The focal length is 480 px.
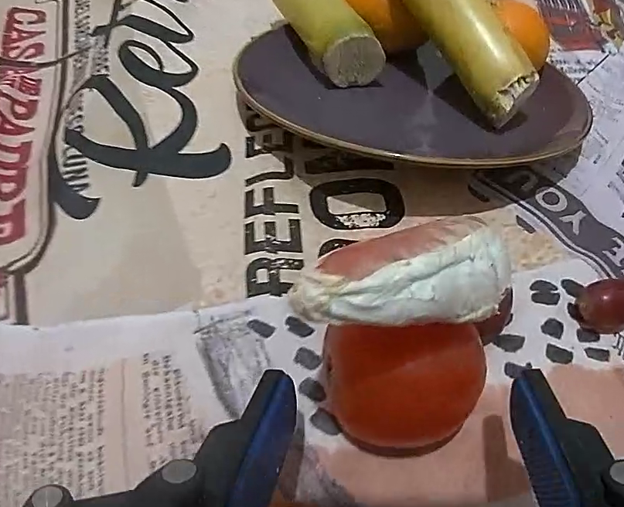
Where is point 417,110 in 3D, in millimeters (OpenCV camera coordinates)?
(53, -74, 235)

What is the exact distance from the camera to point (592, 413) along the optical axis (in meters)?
0.14

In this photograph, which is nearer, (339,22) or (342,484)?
(342,484)

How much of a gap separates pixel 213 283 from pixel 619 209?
0.19 metres

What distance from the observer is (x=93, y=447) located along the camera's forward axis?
0.14 metres

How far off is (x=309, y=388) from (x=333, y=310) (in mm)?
68

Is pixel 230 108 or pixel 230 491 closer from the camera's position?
pixel 230 491

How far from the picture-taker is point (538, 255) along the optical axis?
0.18 meters

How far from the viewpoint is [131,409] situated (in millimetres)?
148

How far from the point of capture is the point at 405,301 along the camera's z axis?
9.4cm

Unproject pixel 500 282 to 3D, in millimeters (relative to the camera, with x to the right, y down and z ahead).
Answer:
(47, 7, 113)

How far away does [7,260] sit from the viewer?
0.614ft

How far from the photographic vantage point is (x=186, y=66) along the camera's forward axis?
27.5 centimetres

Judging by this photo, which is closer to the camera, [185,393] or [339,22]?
[185,393]

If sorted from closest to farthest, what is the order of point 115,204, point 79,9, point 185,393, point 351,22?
1. point 185,393
2. point 115,204
3. point 351,22
4. point 79,9

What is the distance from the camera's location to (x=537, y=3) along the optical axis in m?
0.33

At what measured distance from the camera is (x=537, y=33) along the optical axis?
23.4 centimetres

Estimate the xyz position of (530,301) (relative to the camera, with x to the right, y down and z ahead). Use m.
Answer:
(0.082, 0.018, 0.166)

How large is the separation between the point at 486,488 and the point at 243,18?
321 mm

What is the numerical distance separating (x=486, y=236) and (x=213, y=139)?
153mm

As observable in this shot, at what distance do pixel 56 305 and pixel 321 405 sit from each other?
115mm

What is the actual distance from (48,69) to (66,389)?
24.3 centimetres

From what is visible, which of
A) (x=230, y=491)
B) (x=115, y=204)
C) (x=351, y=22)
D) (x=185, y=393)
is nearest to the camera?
(x=230, y=491)
